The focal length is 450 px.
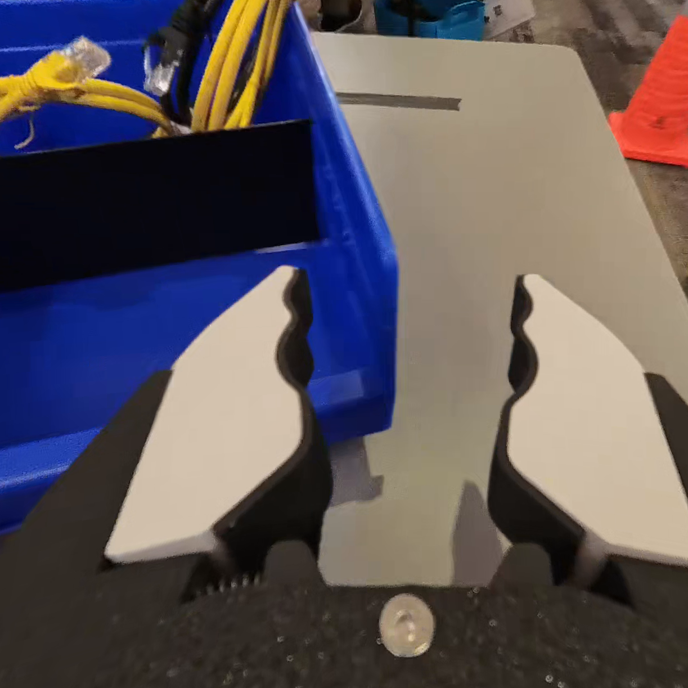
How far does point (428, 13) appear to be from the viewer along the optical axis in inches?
73.30

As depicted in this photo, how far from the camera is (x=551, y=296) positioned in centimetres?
10.5

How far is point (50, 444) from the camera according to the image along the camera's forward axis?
165 millimetres

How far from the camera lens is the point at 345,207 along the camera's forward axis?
179 millimetres

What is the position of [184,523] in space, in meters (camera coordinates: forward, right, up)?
(0.069, -0.021, -0.024)

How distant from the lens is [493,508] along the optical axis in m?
0.08

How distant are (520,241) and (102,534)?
0.883ft

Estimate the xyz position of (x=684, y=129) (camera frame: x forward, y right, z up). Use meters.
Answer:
(1.383, 1.214, 0.764)

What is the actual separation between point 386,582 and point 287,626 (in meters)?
0.13

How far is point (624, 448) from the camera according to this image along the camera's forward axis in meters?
0.07

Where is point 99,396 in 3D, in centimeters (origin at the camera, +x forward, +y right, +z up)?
(23.4, -10.9, -2.2)

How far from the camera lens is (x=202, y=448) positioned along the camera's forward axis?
0.259 feet

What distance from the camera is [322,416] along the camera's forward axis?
0.542 ft

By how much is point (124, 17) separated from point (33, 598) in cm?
34.8

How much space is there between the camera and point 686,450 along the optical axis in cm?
6.7

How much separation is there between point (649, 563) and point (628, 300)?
22.5 cm
